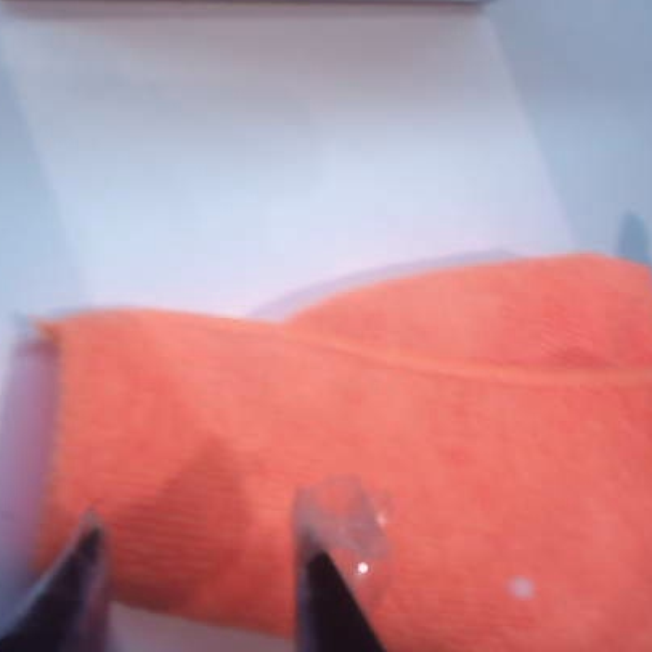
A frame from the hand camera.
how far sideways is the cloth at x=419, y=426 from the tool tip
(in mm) right by 41 mm
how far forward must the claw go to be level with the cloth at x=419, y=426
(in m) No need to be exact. 0.06 m
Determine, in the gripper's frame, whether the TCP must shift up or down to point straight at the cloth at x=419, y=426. down
